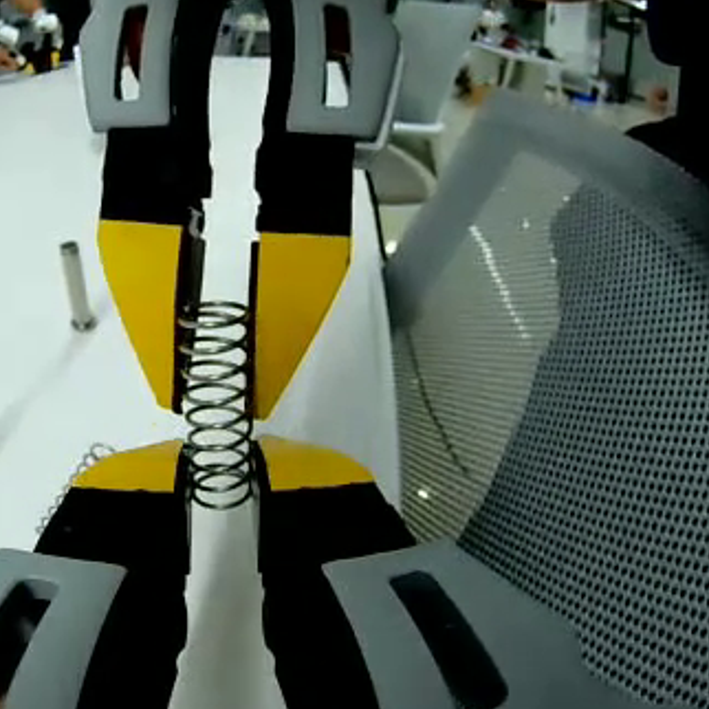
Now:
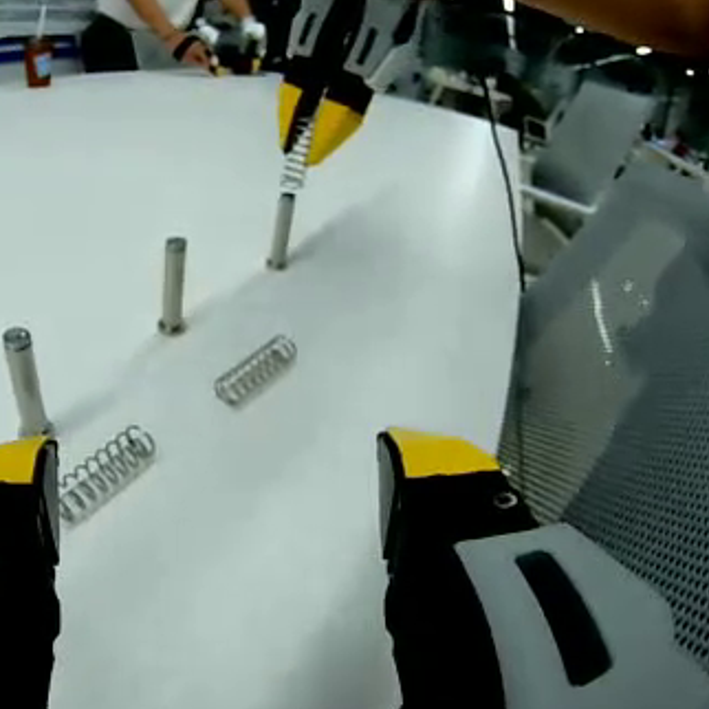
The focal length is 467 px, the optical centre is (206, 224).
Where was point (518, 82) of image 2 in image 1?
hidden
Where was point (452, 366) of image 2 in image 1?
[324, 403]
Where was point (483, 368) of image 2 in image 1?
[363, 391]
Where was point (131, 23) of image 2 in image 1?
out of view
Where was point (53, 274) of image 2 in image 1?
out of view
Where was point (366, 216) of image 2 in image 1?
hidden
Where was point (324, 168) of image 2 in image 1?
hidden
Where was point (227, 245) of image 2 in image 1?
[30, 312]
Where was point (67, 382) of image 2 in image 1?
out of view
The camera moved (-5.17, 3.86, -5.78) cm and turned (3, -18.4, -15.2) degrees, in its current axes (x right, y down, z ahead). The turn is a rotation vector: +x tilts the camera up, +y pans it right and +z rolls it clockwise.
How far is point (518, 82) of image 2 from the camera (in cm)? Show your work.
In image 1: hidden, so can't triangulate
Depth by eye ≈ 356.0 cm
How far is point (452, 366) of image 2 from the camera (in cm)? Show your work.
In image 1: (324, 403)
Lens distortion: too large to triangulate
Depth by eye ≈ 25.3 cm
